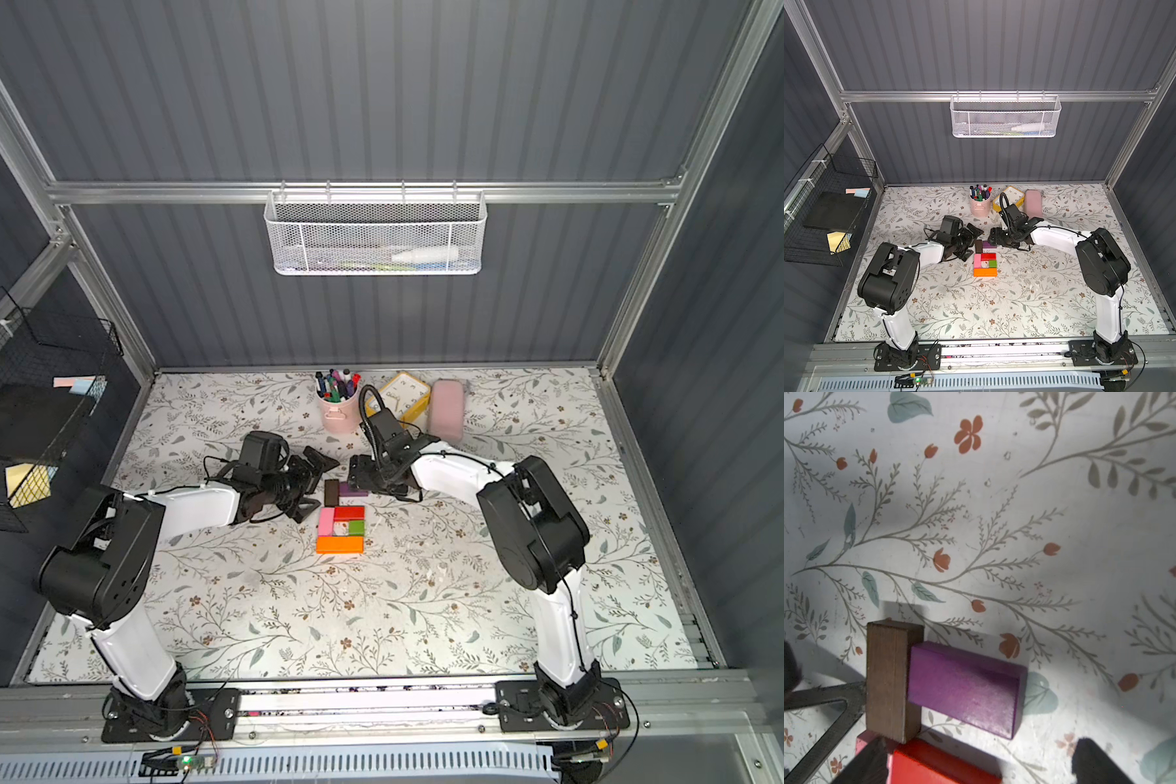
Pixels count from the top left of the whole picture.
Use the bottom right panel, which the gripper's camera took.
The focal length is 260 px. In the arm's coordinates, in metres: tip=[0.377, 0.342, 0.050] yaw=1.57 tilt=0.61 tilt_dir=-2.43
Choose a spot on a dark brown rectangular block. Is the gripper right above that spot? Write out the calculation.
Dark brown rectangular block: pixel (890, 682)
Where the gripper would land: (1008, 724)
Offset right in the image ~ -0.068 m
Offset up in the image ~ 0.009 m
Image right, in the arm's axes = (cos(yaw), sin(yaw)) = (cos(1.57), sin(1.57)) = (0.001, 1.000)
Image up, in the arm's axes = (-sin(yaw), cos(yaw)) = (-1.000, 0.001)
Move = offset right * image right + offset up * image up = -0.068 * (0.001, 1.000) + 0.009 * (-1.000, 0.001) = (-0.009, -0.068) m
New position = tip + move = (0.377, 0.342) + (-0.009, -0.068) = (0.368, 0.274) m
Length of the move = sqrt((-0.009)**2 + (-0.068)**2) = 0.069 m
Lined up (within 0.02 m)? 0.069 >= 0.02, so no
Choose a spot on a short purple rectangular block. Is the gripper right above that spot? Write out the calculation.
Short purple rectangular block: pixel (965, 690)
Where the gripper would land: (1008, 724)
Offset right in the image ~ -0.021 m
Offset up in the image ~ 0.011 m
Image right, in the arm's axes = (cos(yaw), sin(yaw)) = (cos(1.57), sin(1.57)) = (0.001, 1.000)
Image up, in the arm's axes = (-sin(yaw), cos(yaw)) = (-1.000, 0.001)
Move = offset right * image right + offset up * image up = -0.021 * (0.001, 1.000) + 0.011 * (-1.000, 0.001) = (-0.011, -0.021) m
New position = tip + move = (0.377, 0.342) + (-0.011, -0.021) = (0.366, 0.321) m
Length of the move = sqrt((-0.011)**2 + (-0.021)**2) = 0.024 m
Lined up (within 0.02 m)? 0.024 >= 0.02, so no
